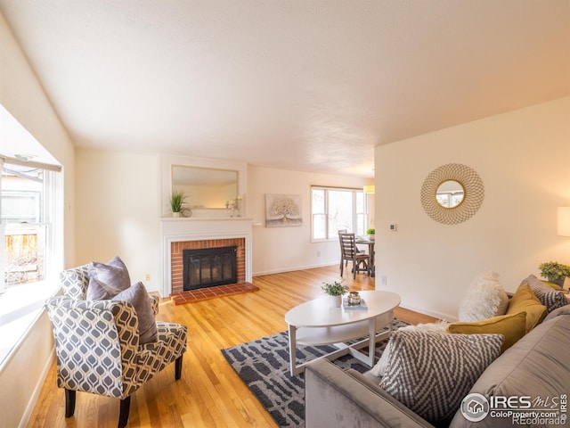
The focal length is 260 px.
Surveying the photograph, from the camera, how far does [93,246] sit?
411 centimetres

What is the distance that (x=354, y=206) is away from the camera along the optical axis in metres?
7.37

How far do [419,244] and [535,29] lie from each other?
255 centimetres

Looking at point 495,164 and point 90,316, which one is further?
point 495,164

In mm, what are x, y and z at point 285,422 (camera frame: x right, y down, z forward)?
(3, 1350, 1688)

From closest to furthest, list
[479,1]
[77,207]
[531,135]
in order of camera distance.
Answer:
[479,1], [531,135], [77,207]

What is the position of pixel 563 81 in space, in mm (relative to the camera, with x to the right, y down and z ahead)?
(2247, -1068, 2100)

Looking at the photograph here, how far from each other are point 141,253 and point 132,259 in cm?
16

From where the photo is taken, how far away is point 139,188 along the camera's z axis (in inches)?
175

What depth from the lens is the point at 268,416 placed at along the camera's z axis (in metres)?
1.75

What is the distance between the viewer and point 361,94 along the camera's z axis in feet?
7.47

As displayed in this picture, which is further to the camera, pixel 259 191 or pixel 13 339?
pixel 259 191

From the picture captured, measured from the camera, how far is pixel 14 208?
235cm

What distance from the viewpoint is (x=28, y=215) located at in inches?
100

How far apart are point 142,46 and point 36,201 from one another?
7.17 feet

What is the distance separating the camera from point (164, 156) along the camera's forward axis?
4469 millimetres

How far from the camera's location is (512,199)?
2.75 meters

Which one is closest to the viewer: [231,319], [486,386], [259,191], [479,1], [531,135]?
[486,386]

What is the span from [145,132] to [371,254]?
4.76 metres

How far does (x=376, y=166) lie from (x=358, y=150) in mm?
420

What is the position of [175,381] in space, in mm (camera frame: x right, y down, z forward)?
(-901, 1367, 2129)

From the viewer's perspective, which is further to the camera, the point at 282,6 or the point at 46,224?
the point at 46,224

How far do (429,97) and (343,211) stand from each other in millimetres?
4947
